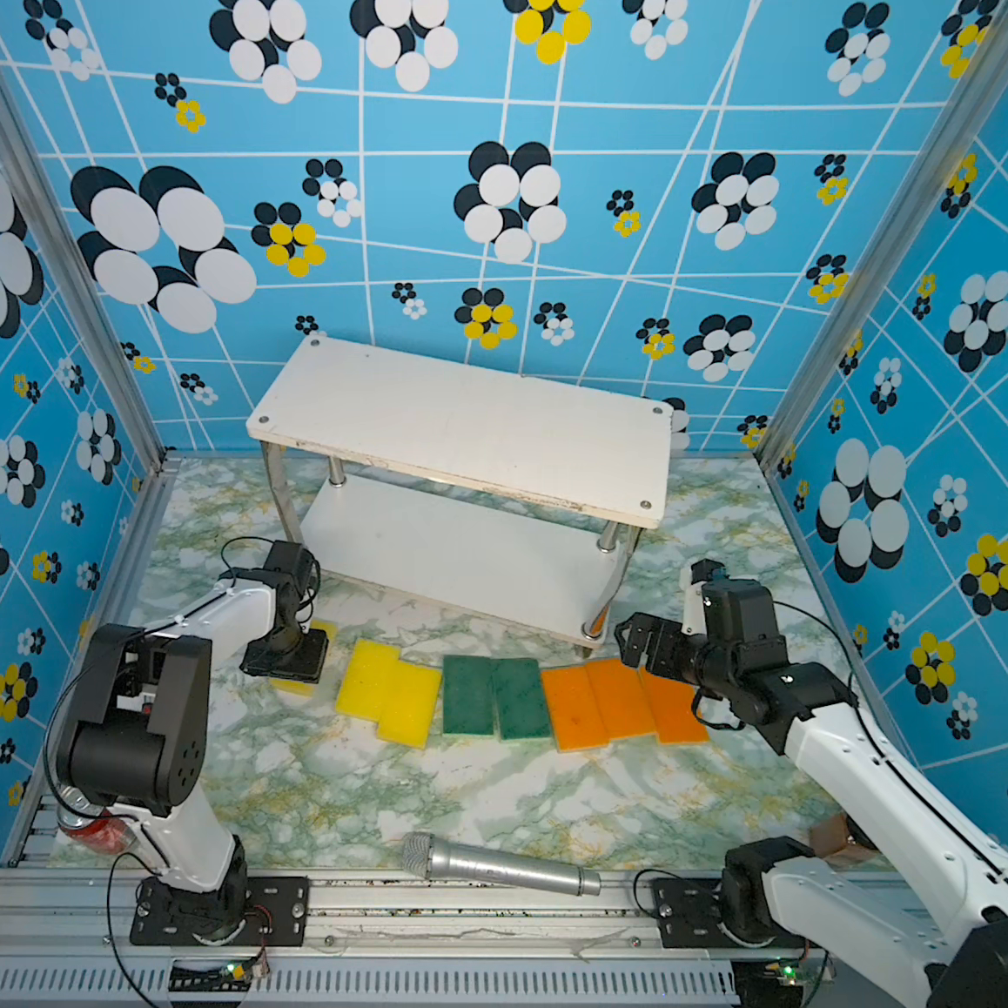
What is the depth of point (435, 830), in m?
0.81
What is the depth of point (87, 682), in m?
0.49
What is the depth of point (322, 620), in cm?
100.9
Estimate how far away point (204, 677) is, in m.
0.51
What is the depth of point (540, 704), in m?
0.90
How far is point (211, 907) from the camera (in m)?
0.65
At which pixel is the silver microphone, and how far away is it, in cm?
(424, 853), 75.8 cm
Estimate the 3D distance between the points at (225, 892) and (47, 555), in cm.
55.3
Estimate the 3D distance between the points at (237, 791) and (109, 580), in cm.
47.3
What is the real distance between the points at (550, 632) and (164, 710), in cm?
58.1
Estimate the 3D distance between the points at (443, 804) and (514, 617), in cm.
27.0
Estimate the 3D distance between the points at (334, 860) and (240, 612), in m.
0.38
